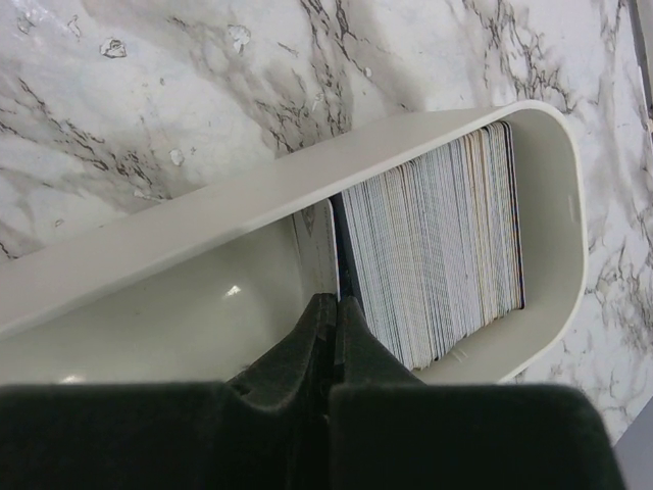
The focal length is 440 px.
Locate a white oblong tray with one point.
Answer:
(176, 230)

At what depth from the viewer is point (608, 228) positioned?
0.313m

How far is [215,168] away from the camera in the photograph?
18.2 centimetres

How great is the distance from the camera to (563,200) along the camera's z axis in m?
0.166

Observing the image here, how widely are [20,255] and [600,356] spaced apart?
388 mm

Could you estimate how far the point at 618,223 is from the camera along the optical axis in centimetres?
31.9

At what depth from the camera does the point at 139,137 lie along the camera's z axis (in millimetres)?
168

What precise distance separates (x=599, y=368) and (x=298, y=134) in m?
0.320

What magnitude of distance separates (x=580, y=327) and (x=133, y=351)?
1.004ft

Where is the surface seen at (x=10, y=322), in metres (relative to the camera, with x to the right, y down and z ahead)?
(-0.065, 0.016, 0.095)

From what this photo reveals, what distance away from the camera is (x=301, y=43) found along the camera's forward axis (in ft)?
0.613

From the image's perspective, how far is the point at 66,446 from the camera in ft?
0.105

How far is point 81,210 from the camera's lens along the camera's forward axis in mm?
165

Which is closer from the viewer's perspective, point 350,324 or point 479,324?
point 350,324

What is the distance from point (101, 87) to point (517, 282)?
181 mm

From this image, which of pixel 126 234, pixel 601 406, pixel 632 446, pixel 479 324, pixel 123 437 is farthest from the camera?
pixel 632 446

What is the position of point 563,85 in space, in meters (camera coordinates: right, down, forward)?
(0.146, -0.098, 0.262)

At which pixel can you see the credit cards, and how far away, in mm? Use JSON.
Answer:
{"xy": [431, 254], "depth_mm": 167}

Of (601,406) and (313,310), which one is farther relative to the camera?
(601,406)
